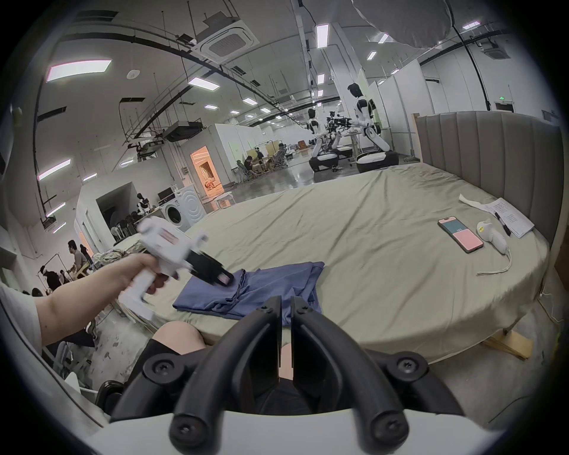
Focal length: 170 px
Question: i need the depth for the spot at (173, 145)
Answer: Maybe 6.474 meters.

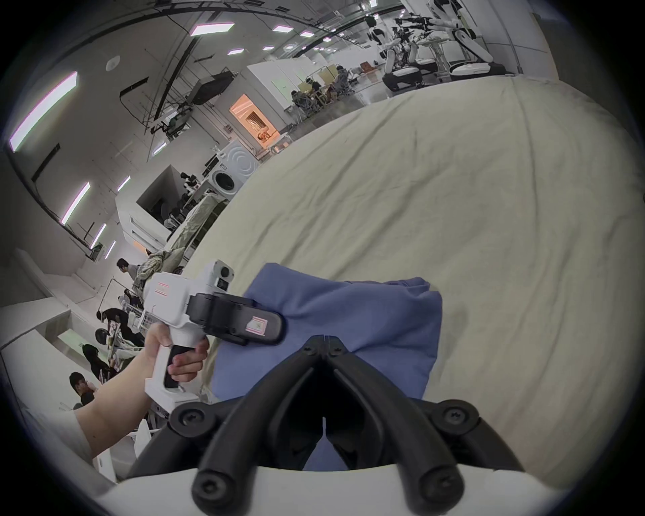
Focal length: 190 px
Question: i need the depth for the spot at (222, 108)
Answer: Maybe 5.486 meters.

